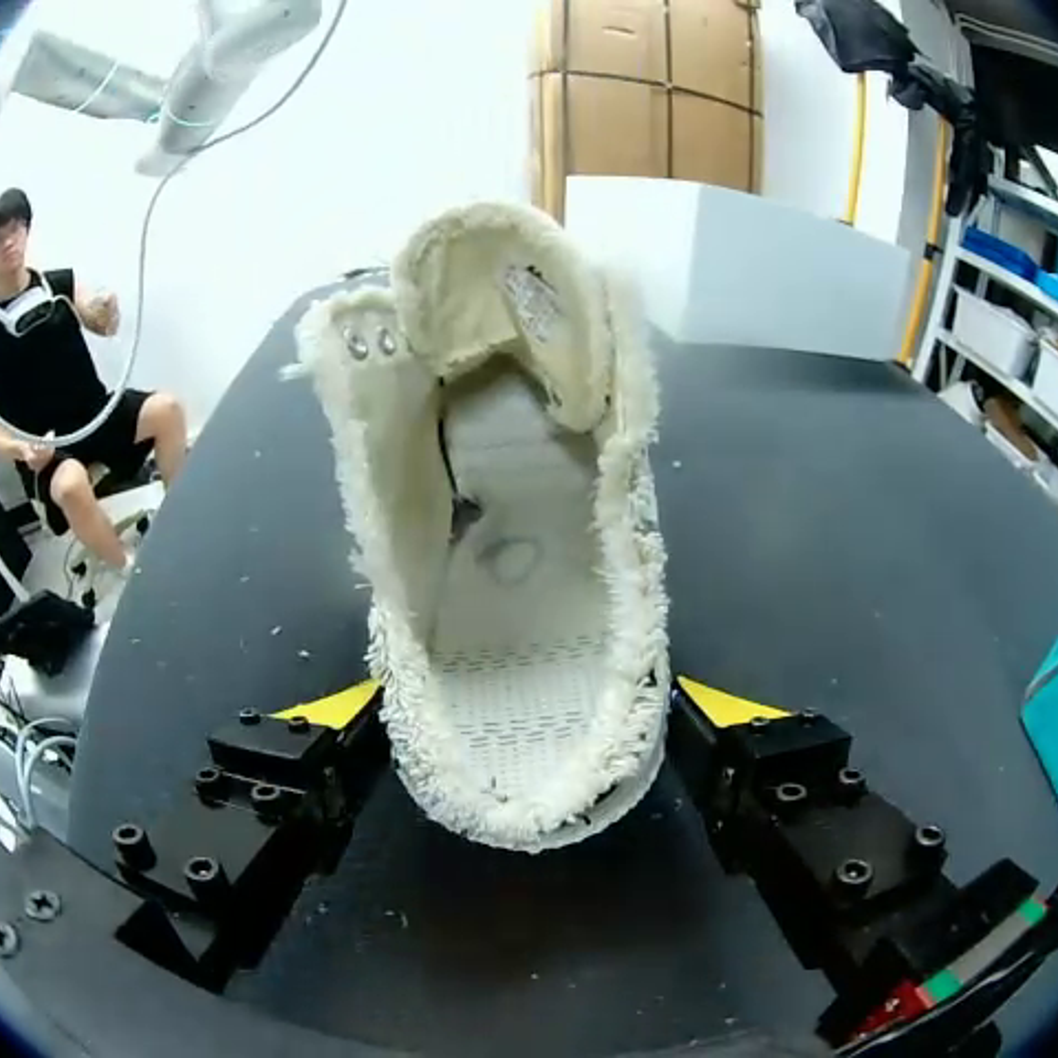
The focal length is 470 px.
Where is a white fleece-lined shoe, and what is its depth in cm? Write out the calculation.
Location: (543, 739)
Edges: (356, 562), (653, 495)
Span in pixels = √((653 − 356)² + (562 − 495)²) = 304 px
Real span ≈ 7.2 cm
Distance from the camera = focal length × real span ÷ span in pixels = 470 × 7.2 ÷ 304 = 11.1 cm
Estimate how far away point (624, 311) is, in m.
0.11
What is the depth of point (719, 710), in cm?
8.9
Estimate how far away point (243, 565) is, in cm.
17.1
